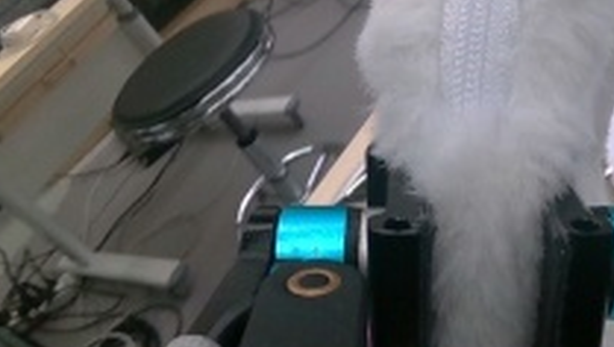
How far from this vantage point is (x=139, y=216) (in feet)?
6.547

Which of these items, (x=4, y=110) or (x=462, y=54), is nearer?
(x=462, y=54)

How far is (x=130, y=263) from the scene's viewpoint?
5.631 ft

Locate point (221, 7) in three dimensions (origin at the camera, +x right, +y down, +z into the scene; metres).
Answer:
(-0.355, -0.721, 2.873)

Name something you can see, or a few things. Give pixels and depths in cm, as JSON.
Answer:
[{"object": "fluffy white pouch", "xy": [506, 48], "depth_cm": 9.0}]

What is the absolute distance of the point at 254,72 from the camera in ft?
3.594

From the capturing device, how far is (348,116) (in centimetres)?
177.8

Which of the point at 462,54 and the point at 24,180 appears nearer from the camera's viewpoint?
the point at 462,54

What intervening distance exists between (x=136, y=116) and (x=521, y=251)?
1.072 m

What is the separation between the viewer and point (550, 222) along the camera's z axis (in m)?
0.085

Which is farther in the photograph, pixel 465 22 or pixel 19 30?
pixel 19 30

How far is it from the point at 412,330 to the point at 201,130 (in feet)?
6.982

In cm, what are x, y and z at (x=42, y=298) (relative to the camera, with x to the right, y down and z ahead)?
(-71.2, 34.4, 187.9)

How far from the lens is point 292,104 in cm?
184.6

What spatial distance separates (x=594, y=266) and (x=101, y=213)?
85.32 inches

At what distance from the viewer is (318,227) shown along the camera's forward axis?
0.096m

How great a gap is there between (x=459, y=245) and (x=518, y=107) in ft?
0.071

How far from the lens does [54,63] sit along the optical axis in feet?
5.919
